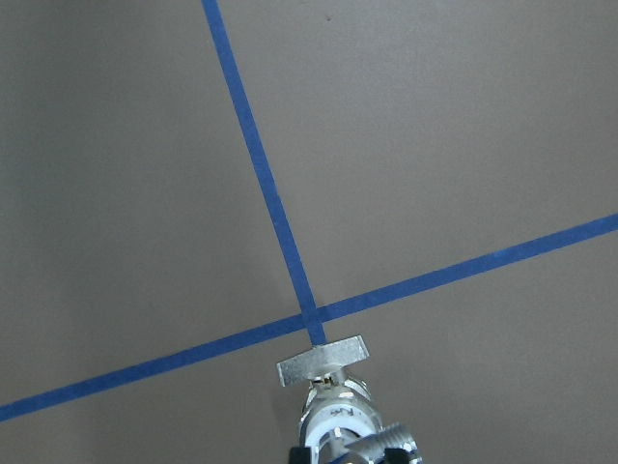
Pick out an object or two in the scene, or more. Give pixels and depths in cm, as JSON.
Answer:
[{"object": "chrome pipe", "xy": [398, 440], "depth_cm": 16.1}]

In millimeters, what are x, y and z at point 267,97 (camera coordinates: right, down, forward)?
(-28, -89, 299)

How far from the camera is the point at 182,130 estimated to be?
0.986 ft

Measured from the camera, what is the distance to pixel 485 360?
0.914ft

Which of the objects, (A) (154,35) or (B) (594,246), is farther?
(A) (154,35)

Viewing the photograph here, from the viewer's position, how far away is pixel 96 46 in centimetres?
30.8

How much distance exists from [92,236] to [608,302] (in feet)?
1.101

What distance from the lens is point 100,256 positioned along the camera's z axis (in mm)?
298

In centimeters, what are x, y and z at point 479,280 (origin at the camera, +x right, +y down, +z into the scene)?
(10.8, 3.2, 28.2)

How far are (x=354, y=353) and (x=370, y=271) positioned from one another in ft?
0.200

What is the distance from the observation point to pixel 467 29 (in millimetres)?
293

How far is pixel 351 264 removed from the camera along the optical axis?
288 millimetres

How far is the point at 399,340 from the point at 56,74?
0.964 ft

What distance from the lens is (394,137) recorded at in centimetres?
29.2

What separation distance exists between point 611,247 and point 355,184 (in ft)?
0.542

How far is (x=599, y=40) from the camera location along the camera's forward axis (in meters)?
0.288

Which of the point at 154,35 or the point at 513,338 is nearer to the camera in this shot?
the point at 513,338
